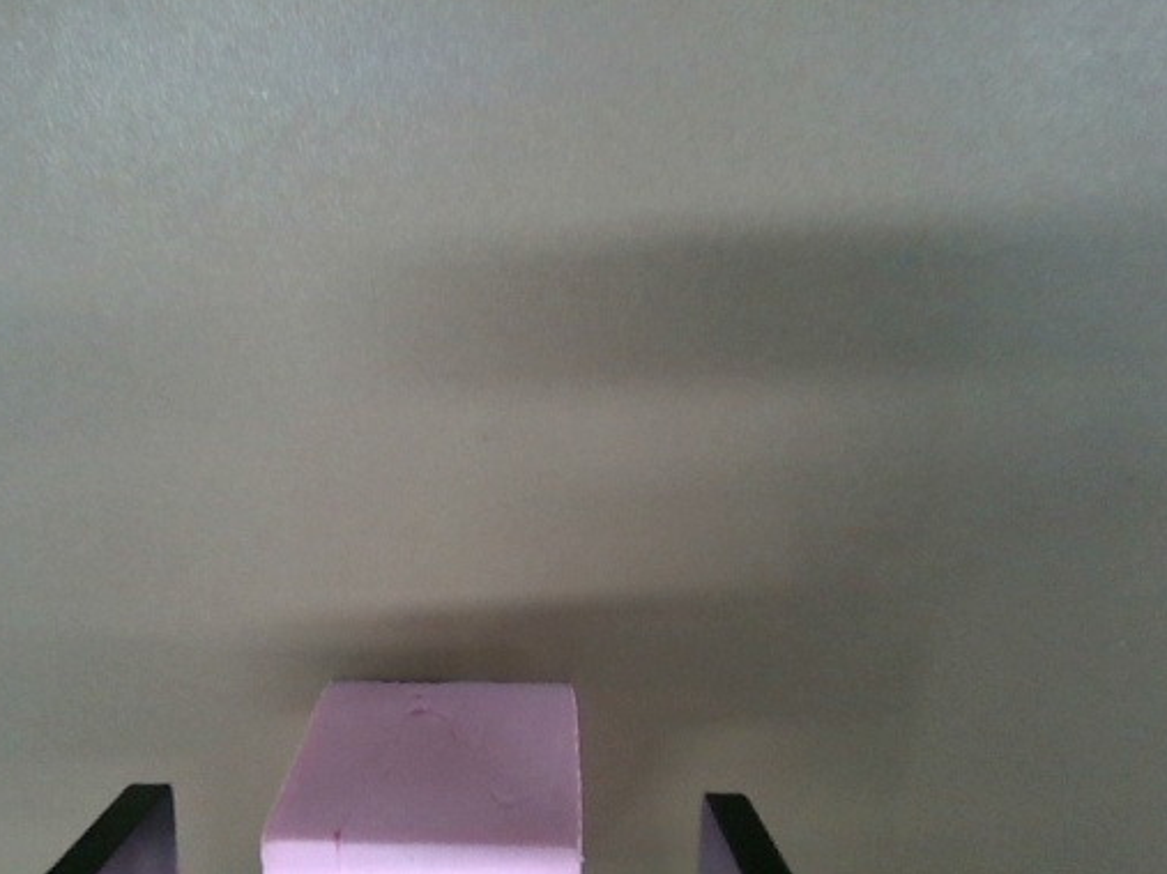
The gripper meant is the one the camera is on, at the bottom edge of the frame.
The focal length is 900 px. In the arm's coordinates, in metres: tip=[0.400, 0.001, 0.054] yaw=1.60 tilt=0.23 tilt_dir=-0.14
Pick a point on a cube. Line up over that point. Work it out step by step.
Cube: pixel (426, 859)
Where the gripper would land: (464, 666)
Gap right in the image ~ -0.003 m
Gap up in the image ~ -0.011 m
Image right, in the arm's axes = (cos(yaw), sin(yaw)) = (cos(1.60), sin(1.60)) = (-0.029, 1.000)
Image up, in the arm's axes = (-sin(yaw), cos(yaw)) = (-1.000, -0.029)
Move = gap right * image right + gap up * image up = -0.003 * (-0.029, 1.000) + (-0.011) * (-1.000, -0.029) = (0.011, -0.003) m
Goal = tip + move = (0.400, 0.001) + (0.011, -0.003) = (0.411, -0.002) m
Length of the move = sqrt(0.011**2 + (-0.003)**2) = 0.011 m
Lined up to begin with (within 0.02 m)? 0.011 < 0.02, so yes
